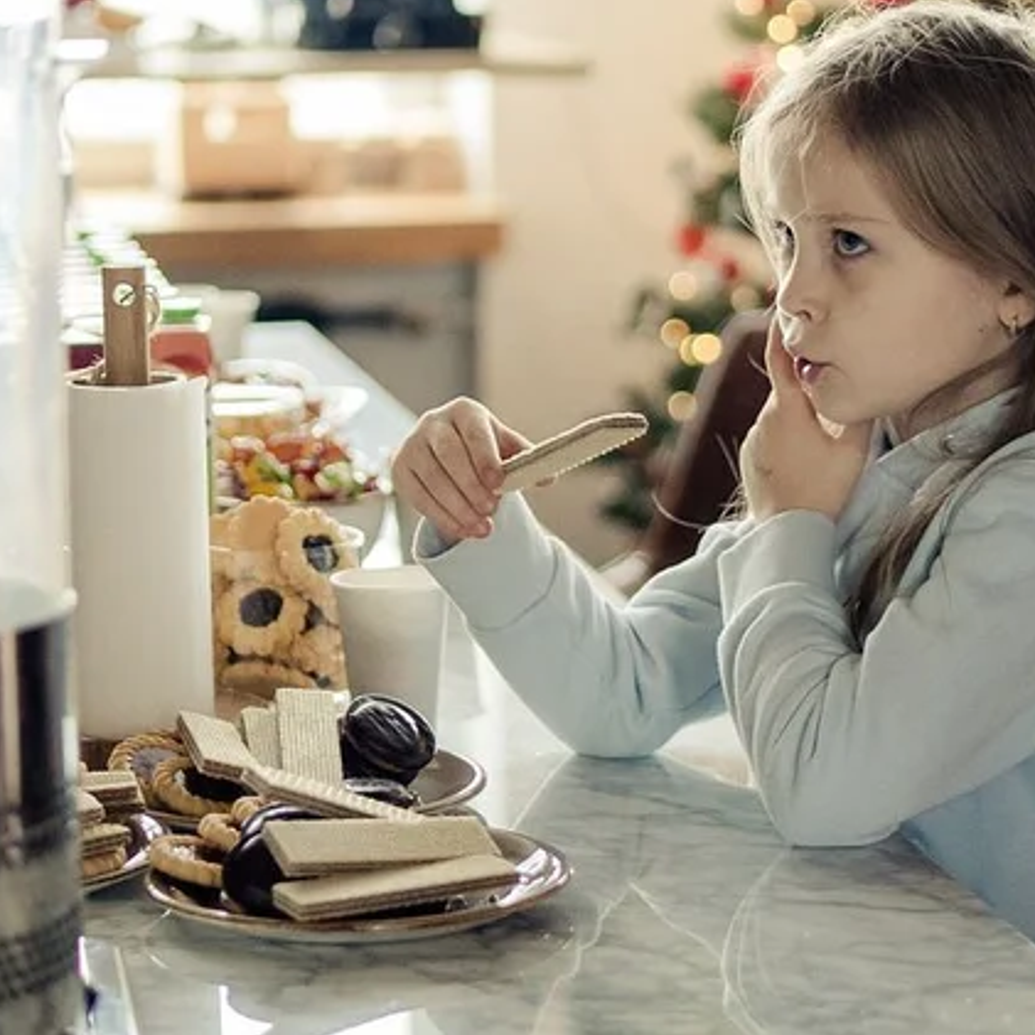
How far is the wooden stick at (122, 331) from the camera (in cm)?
152.9
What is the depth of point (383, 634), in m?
1.703
